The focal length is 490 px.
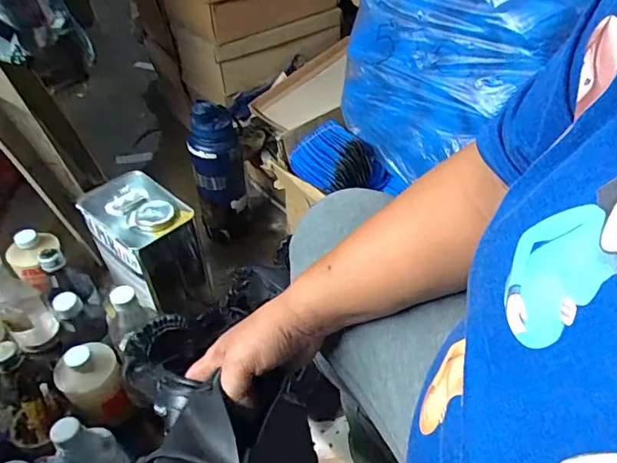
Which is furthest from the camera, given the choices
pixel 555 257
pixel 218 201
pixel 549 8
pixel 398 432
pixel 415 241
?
pixel 218 201

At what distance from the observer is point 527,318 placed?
18.4cm

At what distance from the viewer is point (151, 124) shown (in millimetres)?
1304

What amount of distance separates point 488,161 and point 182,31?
0.841 m

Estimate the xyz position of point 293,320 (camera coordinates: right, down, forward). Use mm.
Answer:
(-10, 69, 387)

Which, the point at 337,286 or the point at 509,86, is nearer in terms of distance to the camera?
the point at 337,286

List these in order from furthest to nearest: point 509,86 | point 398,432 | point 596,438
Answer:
1. point 509,86
2. point 398,432
3. point 596,438

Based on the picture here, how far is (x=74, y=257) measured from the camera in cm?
96.9

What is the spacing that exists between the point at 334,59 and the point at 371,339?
84.6cm

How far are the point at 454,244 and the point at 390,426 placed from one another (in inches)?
6.93

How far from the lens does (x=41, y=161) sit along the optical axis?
0.853 meters

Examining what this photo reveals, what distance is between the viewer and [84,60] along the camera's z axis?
4.829ft

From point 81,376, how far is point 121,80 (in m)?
0.945

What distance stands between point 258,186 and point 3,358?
0.607 m

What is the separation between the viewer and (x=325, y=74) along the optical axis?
110.2 cm

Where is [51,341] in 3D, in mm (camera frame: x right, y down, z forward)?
(-405, 176, 858)

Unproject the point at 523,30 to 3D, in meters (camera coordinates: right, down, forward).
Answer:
(0.263, -0.246, 0.566)

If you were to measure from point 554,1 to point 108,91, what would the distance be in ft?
3.765

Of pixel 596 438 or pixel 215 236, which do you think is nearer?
pixel 596 438

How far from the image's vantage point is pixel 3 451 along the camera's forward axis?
64.6 centimetres

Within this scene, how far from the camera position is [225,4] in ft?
3.066

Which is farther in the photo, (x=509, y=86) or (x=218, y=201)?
(x=218, y=201)

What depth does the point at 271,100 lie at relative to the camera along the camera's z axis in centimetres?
106.2
